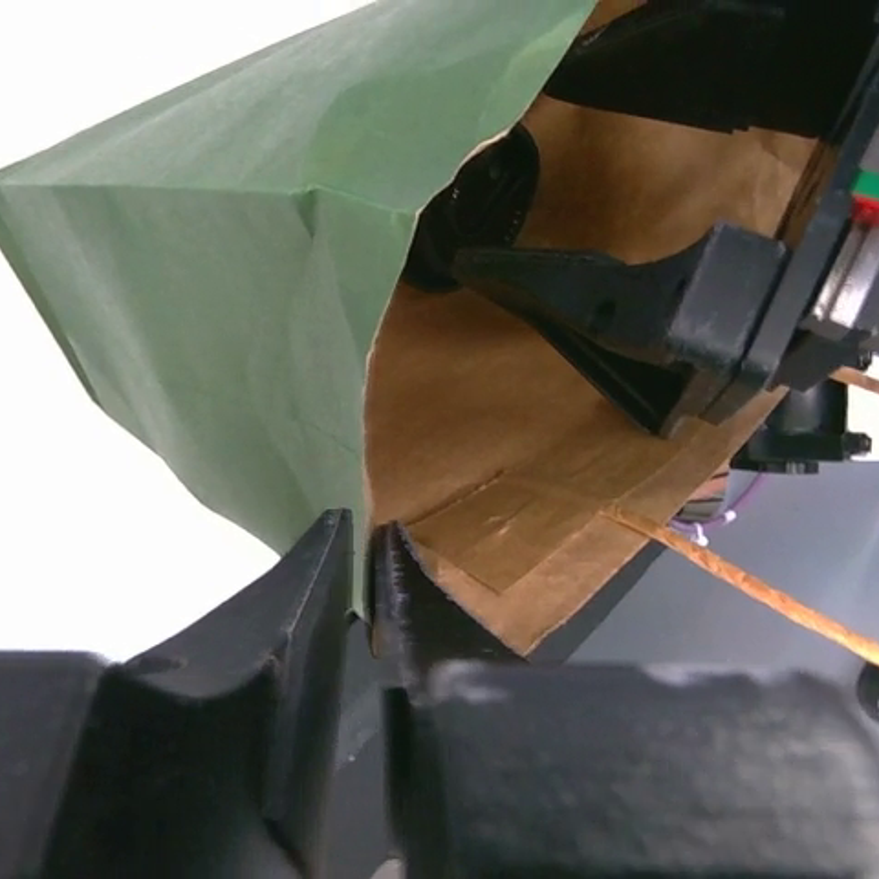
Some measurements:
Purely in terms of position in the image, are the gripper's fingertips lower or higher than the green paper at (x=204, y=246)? lower
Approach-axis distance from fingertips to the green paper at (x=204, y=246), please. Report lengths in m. 0.039 m
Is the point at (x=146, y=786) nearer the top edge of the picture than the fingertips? no
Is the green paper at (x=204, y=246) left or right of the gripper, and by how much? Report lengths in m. left 0.032 m
